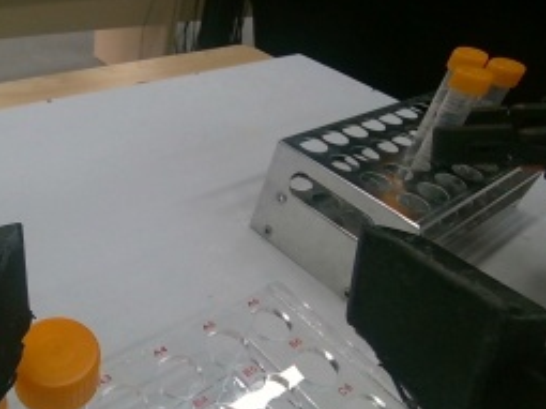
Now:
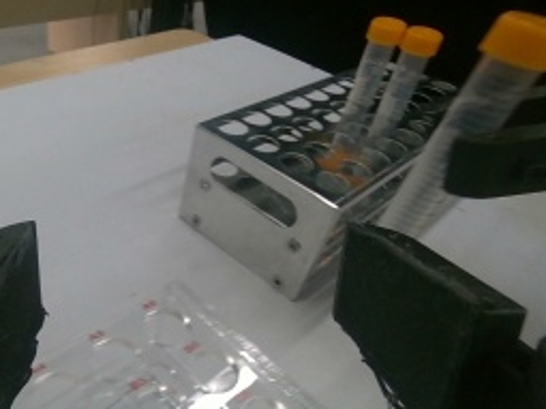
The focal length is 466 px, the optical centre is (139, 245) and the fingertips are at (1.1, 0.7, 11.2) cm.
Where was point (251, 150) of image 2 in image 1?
[333, 168]
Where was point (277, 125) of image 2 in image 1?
[355, 145]
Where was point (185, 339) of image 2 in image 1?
[288, 335]
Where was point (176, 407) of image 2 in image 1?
[281, 397]
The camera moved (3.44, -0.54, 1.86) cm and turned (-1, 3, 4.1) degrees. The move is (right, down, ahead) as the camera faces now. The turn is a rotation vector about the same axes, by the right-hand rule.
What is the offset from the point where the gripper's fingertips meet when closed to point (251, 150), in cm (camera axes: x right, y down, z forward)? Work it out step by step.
Same point in image 1: (333, 168)
Lens distortion: small
Corrected for the turn = (333, 168) rotated by (1, -3, -4.1) degrees = (299, 149)
Parallax in x = 299 - 251 = 48 px
Pixels from centre = 299 - 139 = 160 px
Depth = (focal length * move right - pixels from centre * move ahead) / parallax = (466 * 3.44 - 160 * 1.86) / 48 = (1603.04 - 297.6) / 48 = 1305.44 / 48 = 27.2 cm
Right of the camera = (x - centre x) * depth / focal length = (251 - 139) * 27.2 / 466 = 6.5 cm
Down from the camera = (y - centre y) * depth / focal length = (150 - 245) * 27.2 / 466 = -5.5 cm
From the fingertips = (right, down, depth) - fingertips = (6.5, -5.5, 27.2) - (1.1, 0.7, 11.2) = (5.4, -6.2, 16.0) cm
Between the fingers? no
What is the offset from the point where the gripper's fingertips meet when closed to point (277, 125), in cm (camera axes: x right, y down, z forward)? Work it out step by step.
Same point in image 1: (355, 145)
Lens distortion: small
Corrected for the turn = (355, 145) rotated by (1, -3, -4.1) degrees = (319, 125)
Parallax in x = 319 - 277 = 42 px
Pixels from centre = 319 - 139 = 180 px
Depth = (focal length * move right - pixels from centre * move ahead) / parallax = (466 * 3.44 - 180 * 1.86) / 42 = (1603.04 - 334.8) / 42 = 1268.24 / 42 = 30.2 cm
Right of the camera = (x - centre x) * depth / focal length = (277 - 139) * 30.2 / 466 = 8.9 cm
Down from the camera = (y - centre y) * depth / focal length = (125 - 245) * 30.2 / 466 = -7.8 cm
From the fingertips = (right, down, depth) - fingertips = (8.9, -7.8, 30.2) - (1.1, 0.7, 11.2) = (7.8, -8.5, 19.0) cm
Between the fingers? no
